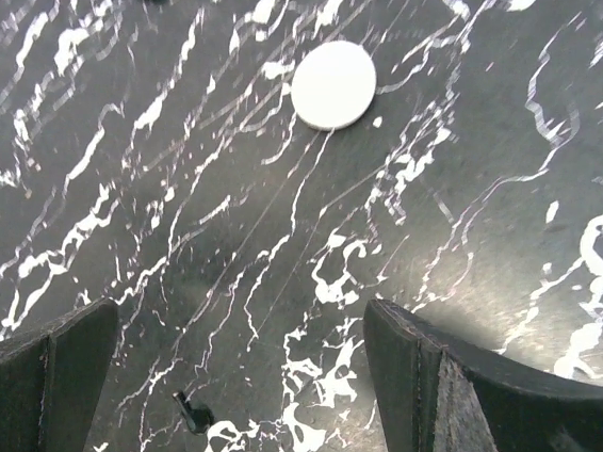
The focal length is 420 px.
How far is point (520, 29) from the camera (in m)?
0.222
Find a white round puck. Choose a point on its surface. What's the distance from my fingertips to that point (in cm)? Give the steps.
Where the fingertips would meet: at (240, 306), depth ~ 14.9 cm
White round puck: at (333, 79), depth ~ 24.0 cm
Ahead = object depth - fingertip depth = 24.0 - 14.9 = 9.1 cm
Right of the fingertips ~ 4.9 cm
Down from the fingertips ~ -12.0 cm
Total distance = sqrt(ahead**2 + right**2 + down**2) = sqrt(9.1**2 + 4.9**2 + (-12.0)**2) = 15.8 cm
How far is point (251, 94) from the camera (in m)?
0.282
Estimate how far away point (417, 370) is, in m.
0.101
